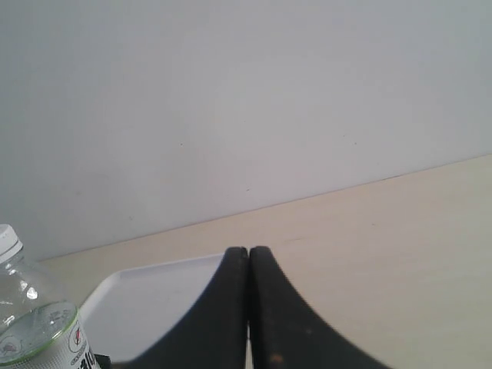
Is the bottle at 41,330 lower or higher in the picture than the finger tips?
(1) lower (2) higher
1
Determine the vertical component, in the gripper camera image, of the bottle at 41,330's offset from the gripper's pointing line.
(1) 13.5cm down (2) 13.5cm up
1
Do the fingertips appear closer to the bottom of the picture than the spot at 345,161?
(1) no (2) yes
2
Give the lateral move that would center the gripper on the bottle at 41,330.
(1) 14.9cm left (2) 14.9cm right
1
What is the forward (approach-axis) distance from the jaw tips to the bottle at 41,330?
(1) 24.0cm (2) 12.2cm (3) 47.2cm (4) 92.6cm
2
